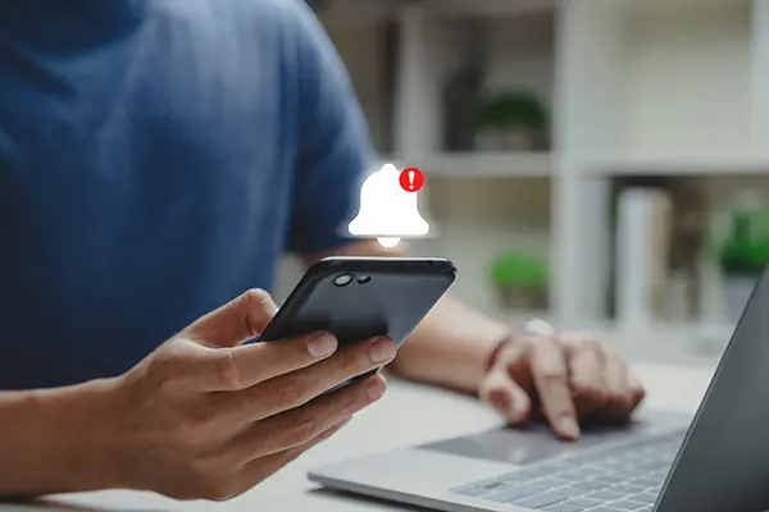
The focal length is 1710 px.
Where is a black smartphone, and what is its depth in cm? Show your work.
Location: (362, 298)
Opposite edges: (262, 334), (454, 278)
Apparent size = √((454 - 262)² + (334 - 278)²) = 200 px
Physical size ≈ 9.2 cm
Distance from the camera = focal length · physical size / apparent size = 1710 · 9.2 / 200 = 78.7 cm
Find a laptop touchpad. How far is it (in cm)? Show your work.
Location: (529, 442)
Opposite edges: (417, 447), (645, 429)
Apparent size = √((645 - 417)² + (447 - 429)²) = 229 px
Physical size ≈ 12.5 cm
Distance from the camera = focal length · physical size / apparent size = 1710 · 12.5 / 229 = 93.3 cm
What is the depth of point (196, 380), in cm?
79.5
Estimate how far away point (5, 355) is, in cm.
103.3
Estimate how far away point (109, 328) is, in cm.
106.0
